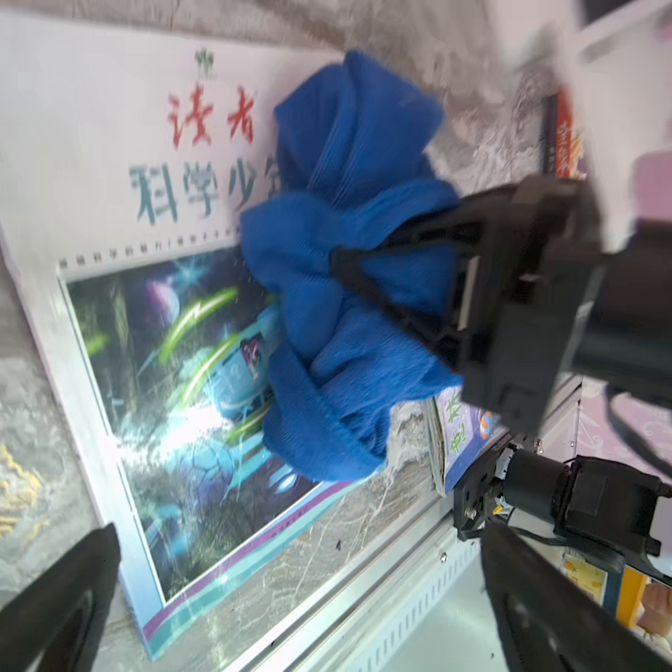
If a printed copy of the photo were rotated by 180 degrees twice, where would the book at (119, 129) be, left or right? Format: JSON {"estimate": "left"}
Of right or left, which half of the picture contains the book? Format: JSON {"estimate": "left"}
